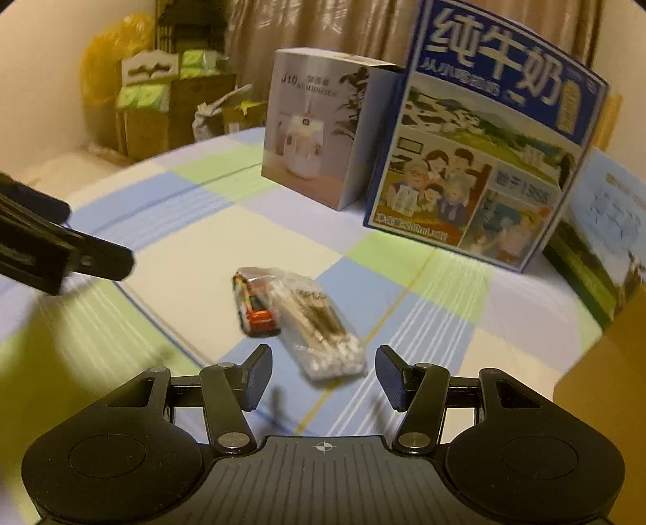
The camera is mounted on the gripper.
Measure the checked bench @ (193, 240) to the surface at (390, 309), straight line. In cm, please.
approx. 19.7 centimeters
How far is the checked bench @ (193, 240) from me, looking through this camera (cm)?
approx. 28.5 centimeters
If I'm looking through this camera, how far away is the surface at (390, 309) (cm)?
approx. 25.8 centimeters
